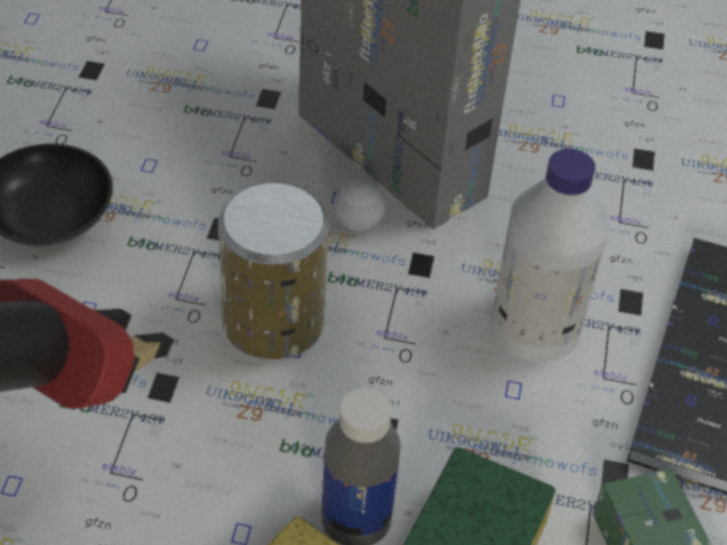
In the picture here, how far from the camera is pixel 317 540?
0.867m

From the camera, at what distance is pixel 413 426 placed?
0.958 meters

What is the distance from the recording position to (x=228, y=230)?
92.0cm

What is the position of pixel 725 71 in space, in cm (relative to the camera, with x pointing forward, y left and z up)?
(122.6, -31.1, 17.3)

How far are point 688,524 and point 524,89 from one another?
17.80 inches

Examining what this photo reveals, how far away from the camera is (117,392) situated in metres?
0.773

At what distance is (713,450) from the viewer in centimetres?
94.1

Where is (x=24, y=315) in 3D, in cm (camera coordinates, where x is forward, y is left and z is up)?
(72.7, 17.8, -2.3)

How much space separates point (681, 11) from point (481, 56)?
0.375 metres

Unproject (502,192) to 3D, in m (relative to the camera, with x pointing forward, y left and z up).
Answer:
(1.113, -0.110, 0.063)

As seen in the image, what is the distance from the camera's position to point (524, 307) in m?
0.965

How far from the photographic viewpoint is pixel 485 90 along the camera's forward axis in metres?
1.008

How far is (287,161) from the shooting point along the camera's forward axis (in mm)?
1125

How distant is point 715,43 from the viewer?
1.250 metres
